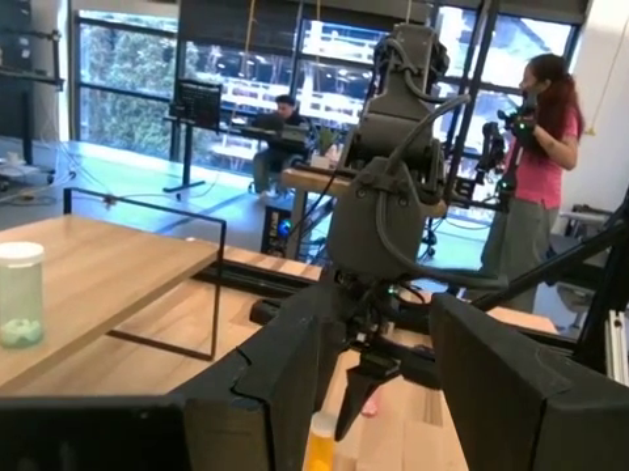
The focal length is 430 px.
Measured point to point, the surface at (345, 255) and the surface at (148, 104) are 4.60 meters apart.
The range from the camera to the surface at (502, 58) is 3.51 meters.
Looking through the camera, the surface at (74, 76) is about 4.42 meters away.
